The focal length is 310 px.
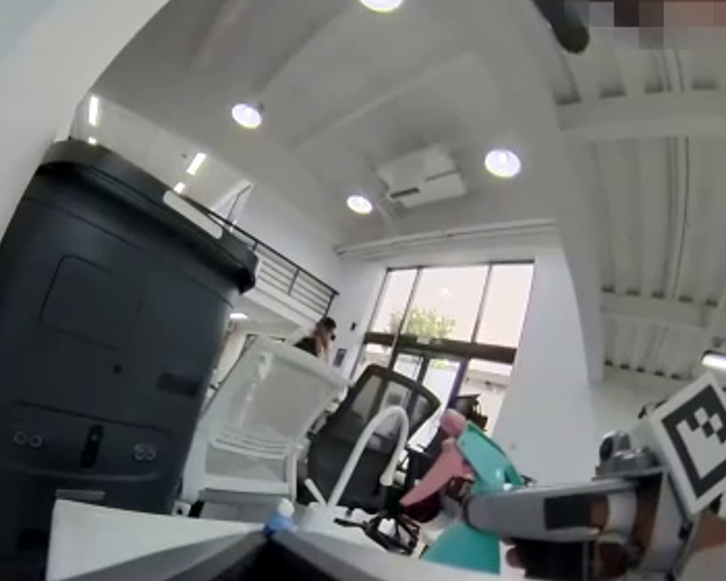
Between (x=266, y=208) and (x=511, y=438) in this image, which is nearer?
(x=511, y=438)

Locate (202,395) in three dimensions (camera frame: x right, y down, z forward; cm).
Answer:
(-35.6, 22.7, 60.8)

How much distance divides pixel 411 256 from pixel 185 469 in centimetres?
687.5

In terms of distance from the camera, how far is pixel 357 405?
112.6cm

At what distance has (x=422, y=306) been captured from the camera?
682.4 cm

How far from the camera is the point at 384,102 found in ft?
15.368

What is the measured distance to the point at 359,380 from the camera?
1106 millimetres

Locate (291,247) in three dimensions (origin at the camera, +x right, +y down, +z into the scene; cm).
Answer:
(-151.3, -96.5, 689.7)

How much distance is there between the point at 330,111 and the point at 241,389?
5.259 meters

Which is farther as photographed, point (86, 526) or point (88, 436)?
point (88, 436)

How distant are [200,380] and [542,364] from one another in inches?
205.75

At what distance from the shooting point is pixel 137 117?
4568 mm

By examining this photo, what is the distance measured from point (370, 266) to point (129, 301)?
290.07 inches

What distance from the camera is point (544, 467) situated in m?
3.853

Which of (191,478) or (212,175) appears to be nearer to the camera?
(191,478)

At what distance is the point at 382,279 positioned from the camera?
24.810ft

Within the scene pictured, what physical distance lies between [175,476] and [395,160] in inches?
230.78

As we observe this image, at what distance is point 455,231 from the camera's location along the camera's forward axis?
19.699ft

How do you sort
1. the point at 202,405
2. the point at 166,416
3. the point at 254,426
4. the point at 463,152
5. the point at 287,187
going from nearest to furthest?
the point at 166,416 → the point at 202,405 → the point at 254,426 → the point at 463,152 → the point at 287,187

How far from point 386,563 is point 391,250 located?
726.1 centimetres

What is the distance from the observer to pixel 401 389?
1205 mm

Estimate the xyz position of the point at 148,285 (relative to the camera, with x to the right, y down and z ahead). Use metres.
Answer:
(-0.371, -0.029, 0.475)

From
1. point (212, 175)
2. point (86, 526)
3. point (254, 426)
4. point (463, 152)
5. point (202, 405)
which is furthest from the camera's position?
point (212, 175)
